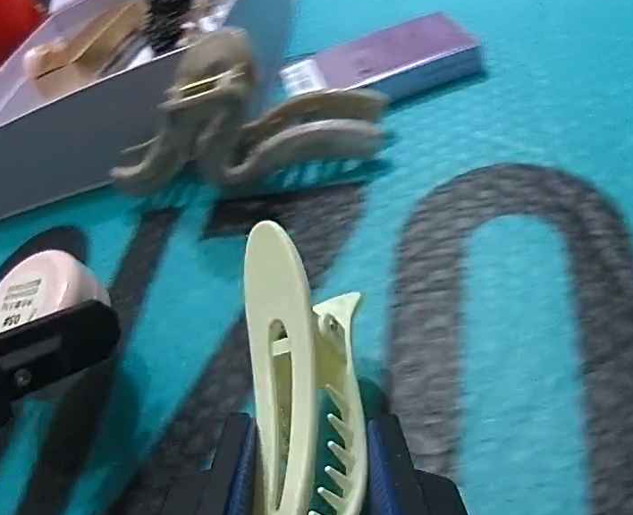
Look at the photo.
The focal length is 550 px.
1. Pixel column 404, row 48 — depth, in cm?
Somewhere near 24.6 cm.
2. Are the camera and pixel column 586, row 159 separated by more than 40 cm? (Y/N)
N
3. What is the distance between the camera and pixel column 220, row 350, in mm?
The camera is 183 mm from pixel column 220, row 350.
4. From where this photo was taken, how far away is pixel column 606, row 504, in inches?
Around 4.3 in.
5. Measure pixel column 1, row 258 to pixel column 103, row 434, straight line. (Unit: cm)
They're about 16.0 cm apart.
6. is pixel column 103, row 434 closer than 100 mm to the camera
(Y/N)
N
